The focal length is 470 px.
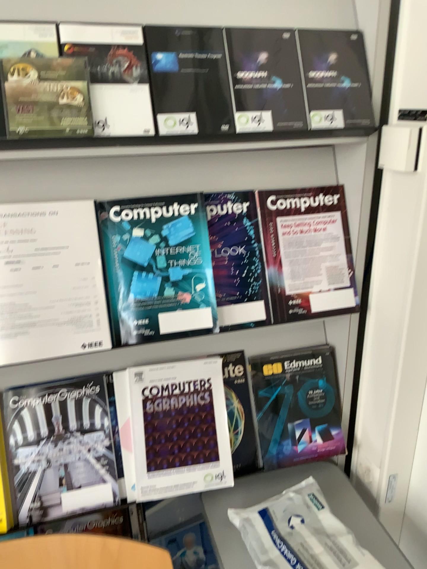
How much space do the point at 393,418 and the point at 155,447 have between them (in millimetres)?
513

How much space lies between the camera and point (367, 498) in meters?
1.11

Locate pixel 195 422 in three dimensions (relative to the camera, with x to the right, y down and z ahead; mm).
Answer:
(-37, 317, 1041)

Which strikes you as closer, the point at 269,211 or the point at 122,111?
the point at 122,111

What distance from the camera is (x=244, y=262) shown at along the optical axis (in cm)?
95

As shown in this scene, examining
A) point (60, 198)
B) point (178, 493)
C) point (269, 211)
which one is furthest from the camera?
point (178, 493)

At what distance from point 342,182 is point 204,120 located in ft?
1.20

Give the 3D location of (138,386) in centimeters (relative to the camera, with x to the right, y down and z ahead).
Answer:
(-16, 23, 102)

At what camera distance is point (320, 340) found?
116 cm

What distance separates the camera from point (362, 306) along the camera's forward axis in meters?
1.08

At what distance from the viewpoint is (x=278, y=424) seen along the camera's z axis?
1096 millimetres

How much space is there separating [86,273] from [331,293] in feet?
1.64

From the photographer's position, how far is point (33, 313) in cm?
83

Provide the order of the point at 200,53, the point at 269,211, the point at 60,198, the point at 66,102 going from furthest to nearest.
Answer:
1. the point at 269,211
2. the point at 60,198
3. the point at 200,53
4. the point at 66,102

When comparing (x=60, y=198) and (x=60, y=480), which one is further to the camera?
(x=60, y=480)

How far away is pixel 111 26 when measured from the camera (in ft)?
2.57

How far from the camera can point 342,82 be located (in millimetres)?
876

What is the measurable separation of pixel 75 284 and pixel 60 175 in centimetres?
21

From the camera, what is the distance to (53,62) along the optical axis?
735 millimetres

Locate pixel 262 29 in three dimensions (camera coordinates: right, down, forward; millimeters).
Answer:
(90, -450, 854)

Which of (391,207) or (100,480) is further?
(100,480)

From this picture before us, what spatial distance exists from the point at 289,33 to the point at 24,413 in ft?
2.93

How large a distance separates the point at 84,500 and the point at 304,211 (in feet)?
2.49
